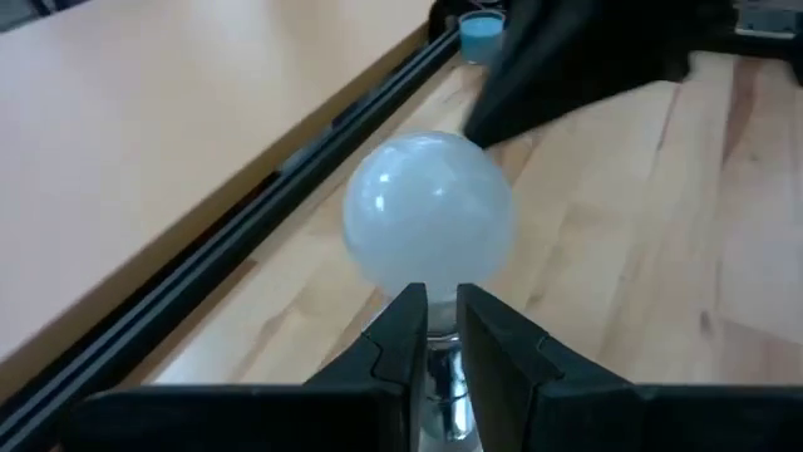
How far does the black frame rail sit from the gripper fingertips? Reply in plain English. The gap between the jaw tips and the black frame rail is about 23.3 cm.
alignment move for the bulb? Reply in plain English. To point right at the bulb, I need to shift 0.3 cm left and 2.2 cm up.
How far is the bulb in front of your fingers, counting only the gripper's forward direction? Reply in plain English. Along the tool axis, the bulb sits beyond the tool tip by 1.8 cm.
